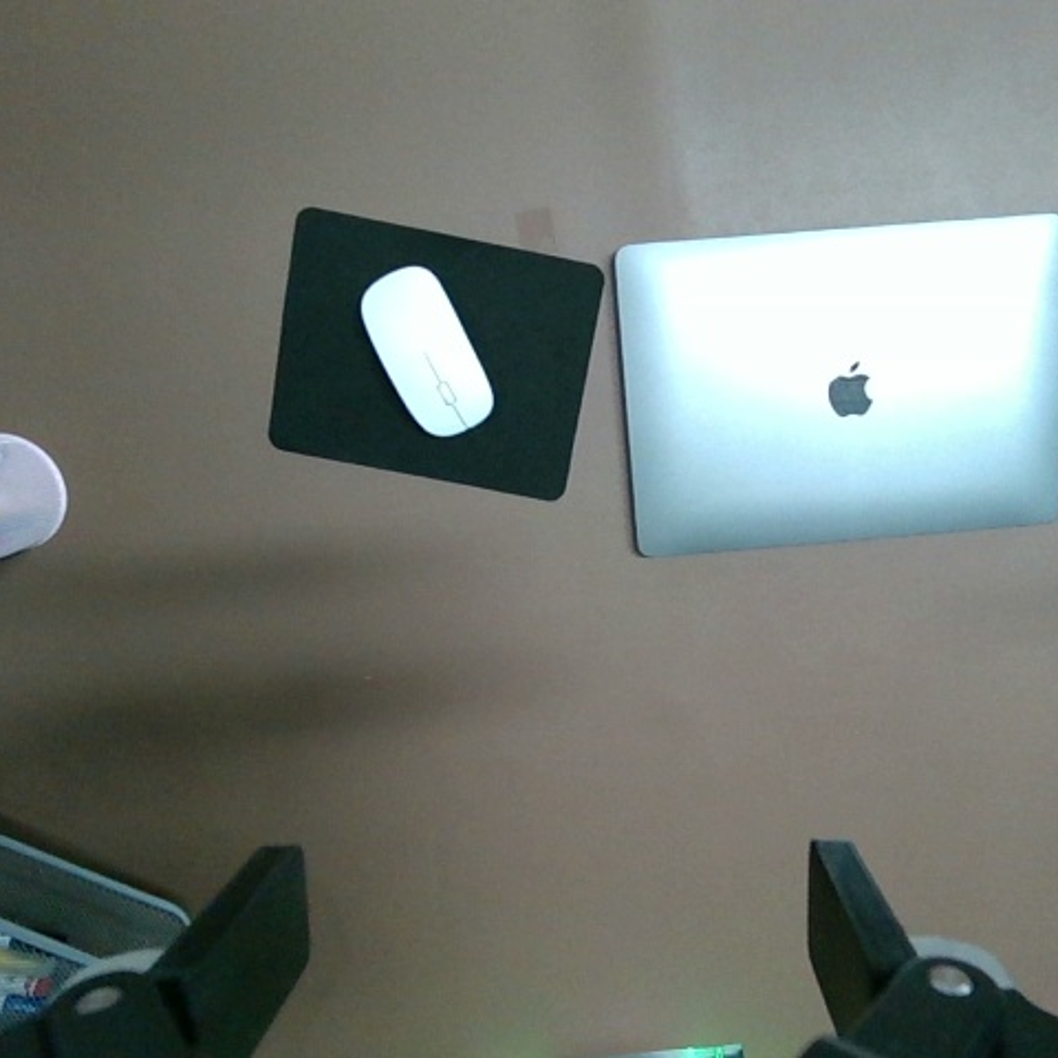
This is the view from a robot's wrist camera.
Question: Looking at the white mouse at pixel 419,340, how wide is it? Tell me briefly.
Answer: Looks like 57 mm.

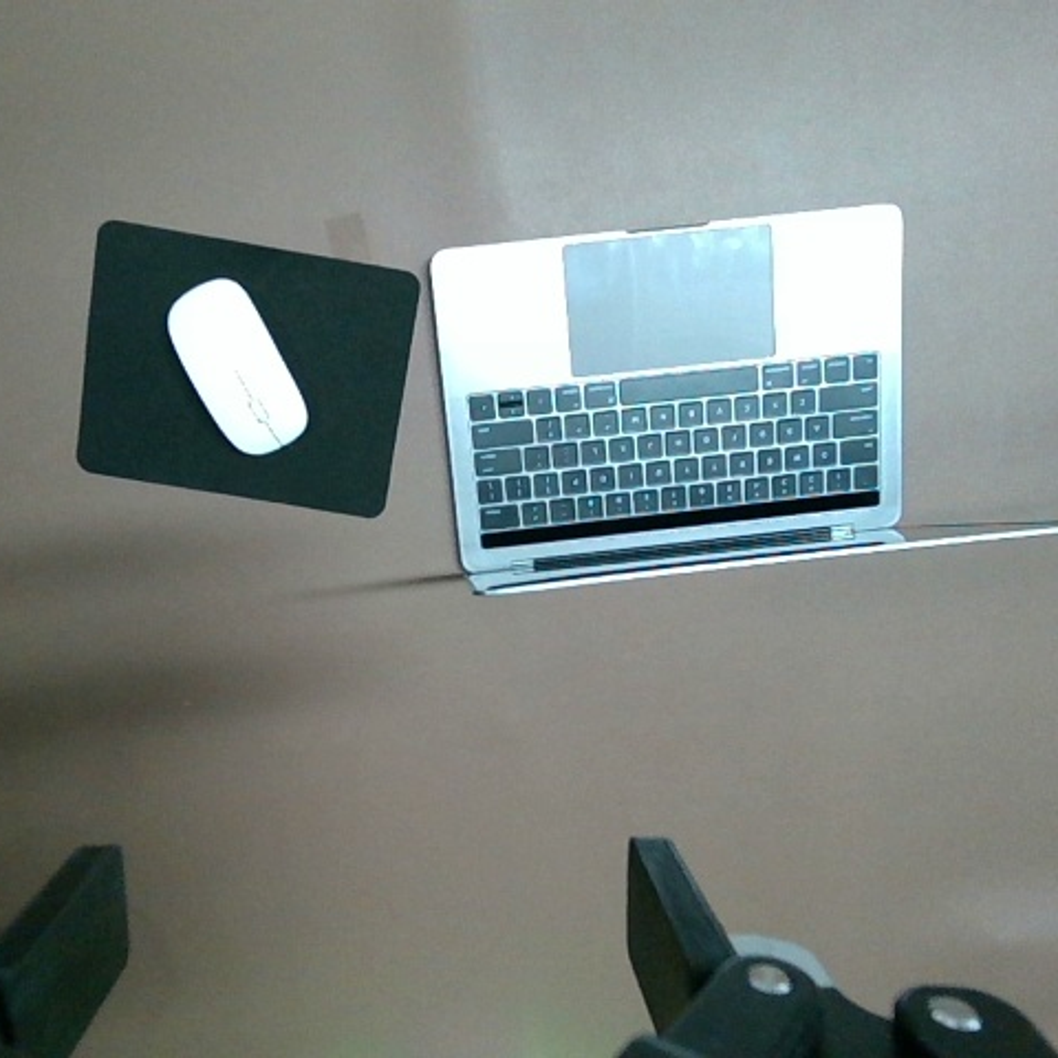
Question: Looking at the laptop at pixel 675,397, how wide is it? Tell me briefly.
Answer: Looks like 301 mm.

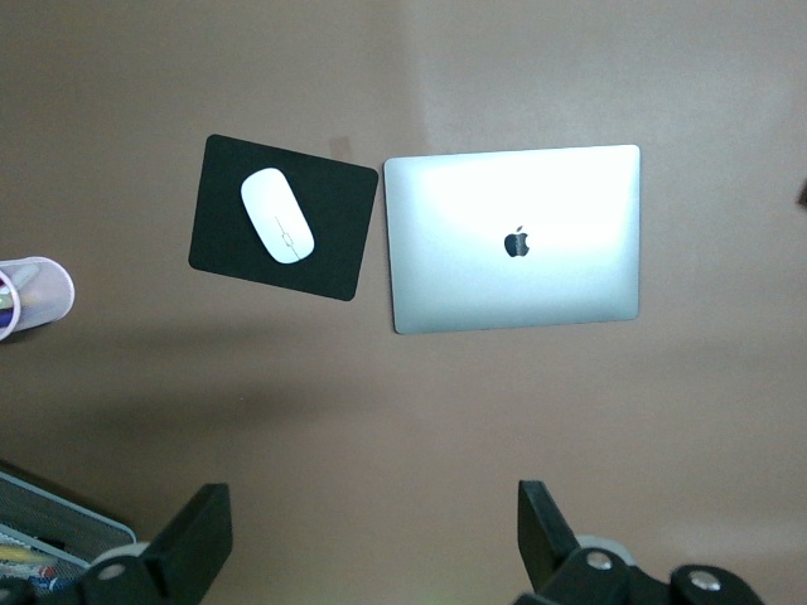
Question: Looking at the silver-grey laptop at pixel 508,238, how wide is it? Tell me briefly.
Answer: Looks like 210 mm.

